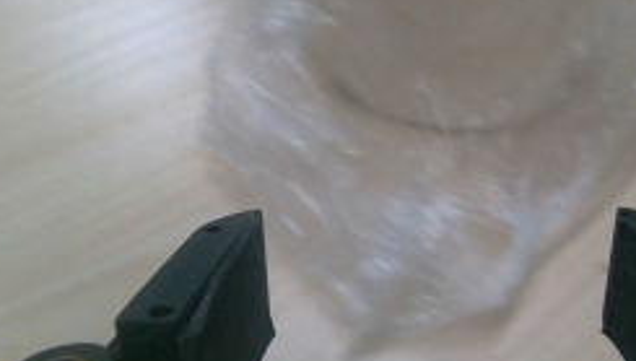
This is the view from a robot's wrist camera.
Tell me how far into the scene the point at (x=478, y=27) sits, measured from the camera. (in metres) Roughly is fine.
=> 0.19m, roughly.
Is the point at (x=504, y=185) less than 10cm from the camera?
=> no
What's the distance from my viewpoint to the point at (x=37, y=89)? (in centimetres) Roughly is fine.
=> Roughly 25cm from the viewpoint.
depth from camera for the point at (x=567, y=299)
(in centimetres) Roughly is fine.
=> Approximately 19cm.
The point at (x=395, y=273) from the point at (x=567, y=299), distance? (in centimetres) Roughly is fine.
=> Estimated: 7cm.
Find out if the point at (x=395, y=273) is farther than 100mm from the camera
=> yes
